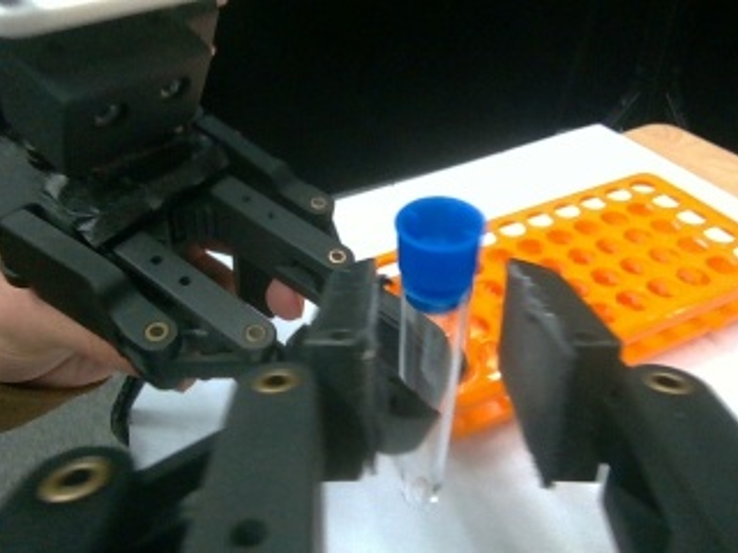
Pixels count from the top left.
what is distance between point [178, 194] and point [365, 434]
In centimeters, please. 11
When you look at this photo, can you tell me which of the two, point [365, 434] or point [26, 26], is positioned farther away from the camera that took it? point [26, 26]
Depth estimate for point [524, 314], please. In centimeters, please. 9
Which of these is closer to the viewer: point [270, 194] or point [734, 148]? point [270, 194]
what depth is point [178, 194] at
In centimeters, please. 15
